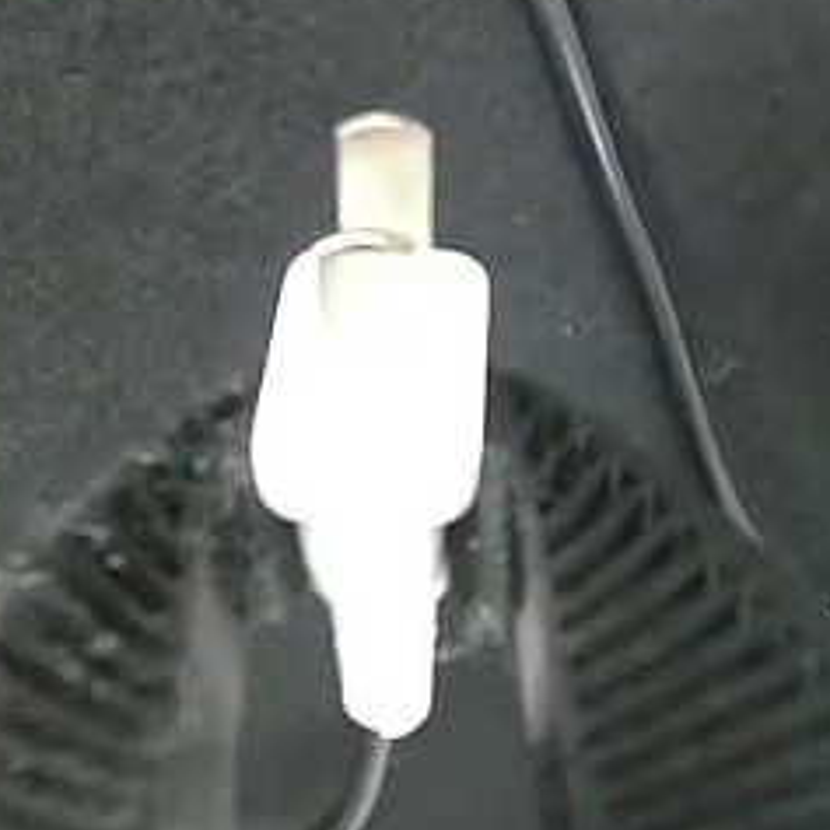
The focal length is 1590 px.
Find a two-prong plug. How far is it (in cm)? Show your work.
Position in the image: (369, 362)
Endpoints: (256, 402), (480, 443)
Apparent span = √((480 − 256)² + (443 − 402)²) = 228 px
Actual span ≈ 1.8 cm
Distance from the camera = focal length × actual span / apparent span = 1590 × 1.8 / 228 = 12.6 cm
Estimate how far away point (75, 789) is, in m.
0.090
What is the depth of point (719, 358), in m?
0.219
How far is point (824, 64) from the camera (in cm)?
20.9
